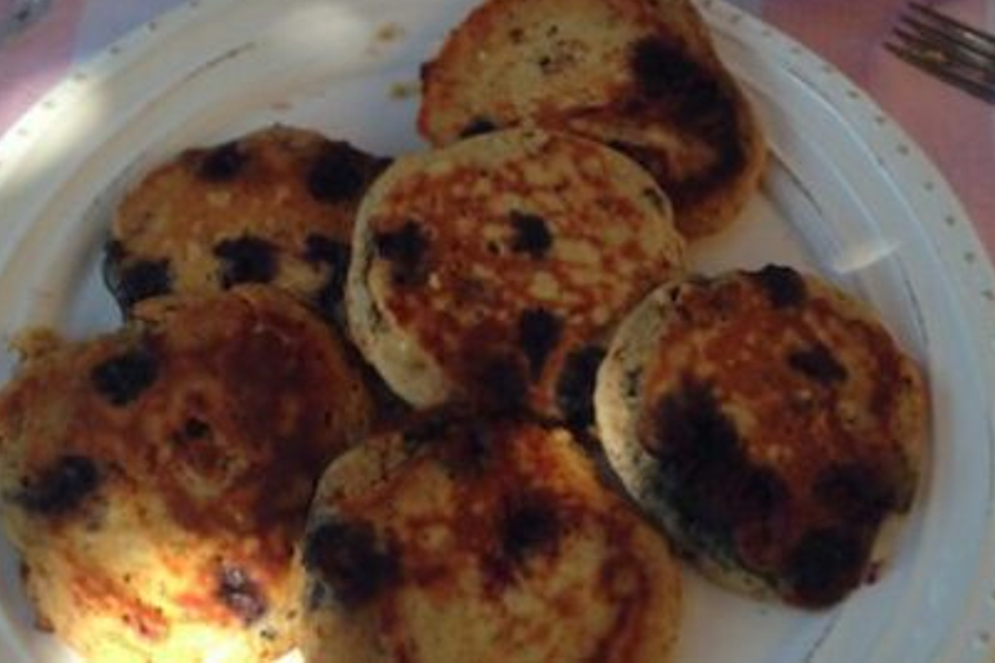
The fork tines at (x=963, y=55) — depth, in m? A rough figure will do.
0.77 metres.
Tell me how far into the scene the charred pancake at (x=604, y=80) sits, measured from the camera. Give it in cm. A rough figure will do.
71 centimetres, roughly.
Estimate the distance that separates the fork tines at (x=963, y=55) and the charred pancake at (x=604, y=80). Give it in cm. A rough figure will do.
About 13 centimetres.
